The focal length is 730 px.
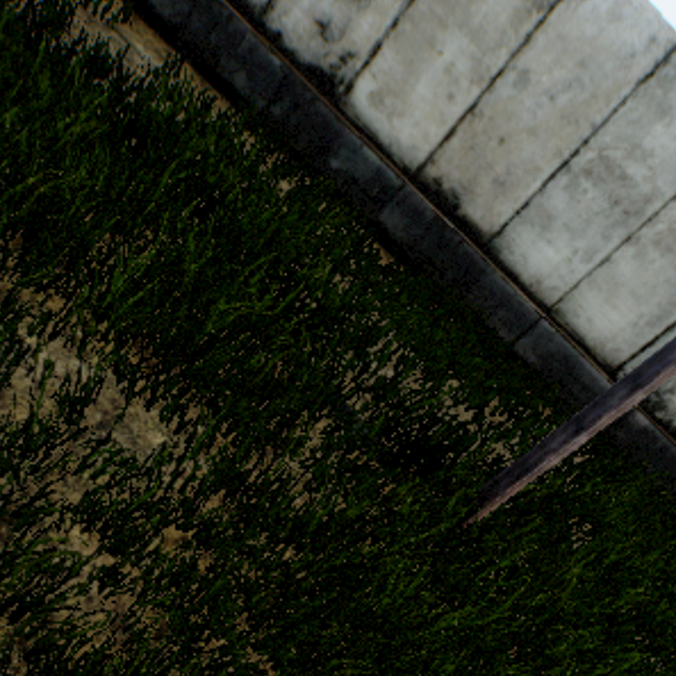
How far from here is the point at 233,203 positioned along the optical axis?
6.87m

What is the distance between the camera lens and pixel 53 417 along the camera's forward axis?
171 inches

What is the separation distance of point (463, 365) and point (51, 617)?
19.5 feet

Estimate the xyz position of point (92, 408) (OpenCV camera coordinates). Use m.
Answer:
(-1.54, 0.48, 4.60)

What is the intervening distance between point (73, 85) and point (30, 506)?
4297 mm

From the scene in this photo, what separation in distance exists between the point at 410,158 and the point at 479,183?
2.89 feet

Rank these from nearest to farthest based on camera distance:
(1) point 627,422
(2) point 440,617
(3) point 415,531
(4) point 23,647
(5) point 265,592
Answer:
(4) point 23,647 < (5) point 265,592 < (2) point 440,617 < (3) point 415,531 < (1) point 627,422

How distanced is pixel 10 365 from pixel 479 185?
21.7 feet

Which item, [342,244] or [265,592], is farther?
[342,244]

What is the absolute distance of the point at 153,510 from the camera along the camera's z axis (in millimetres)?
3846

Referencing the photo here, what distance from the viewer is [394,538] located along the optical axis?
4.82 metres

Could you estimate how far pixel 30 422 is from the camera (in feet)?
12.6

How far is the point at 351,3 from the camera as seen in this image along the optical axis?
9.02 meters

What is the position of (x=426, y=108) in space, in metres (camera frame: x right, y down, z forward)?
(1.04, -2.55, 9.20)

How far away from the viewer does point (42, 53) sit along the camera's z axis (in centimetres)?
628

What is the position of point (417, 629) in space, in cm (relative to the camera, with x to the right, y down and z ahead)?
(55, 202, 473)

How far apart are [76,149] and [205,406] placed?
2.26 m

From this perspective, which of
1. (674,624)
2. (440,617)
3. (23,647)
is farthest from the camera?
(674,624)

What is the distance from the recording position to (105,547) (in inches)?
147

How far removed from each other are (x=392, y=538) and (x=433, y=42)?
6.17 meters

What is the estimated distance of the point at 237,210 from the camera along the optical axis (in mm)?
7300

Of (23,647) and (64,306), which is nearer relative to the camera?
(23,647)

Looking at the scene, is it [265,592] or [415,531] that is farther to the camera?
[415,531]
